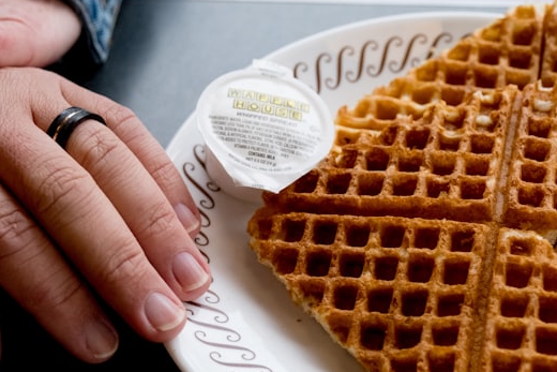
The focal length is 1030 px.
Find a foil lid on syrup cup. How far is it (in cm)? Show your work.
Location: (261, 130)
Edges: (206, 169), (314, 92)
Span in the image = √((314 - 206)² + (169 - 92)²) = 133 px
True span ≈ 4.8 cm
Distance = focal length × true span / span in the image = 1030 × 4.8 / 133 = 37.2 cm
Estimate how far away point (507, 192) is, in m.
0.36
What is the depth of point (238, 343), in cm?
33.4
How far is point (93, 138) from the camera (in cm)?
35.1
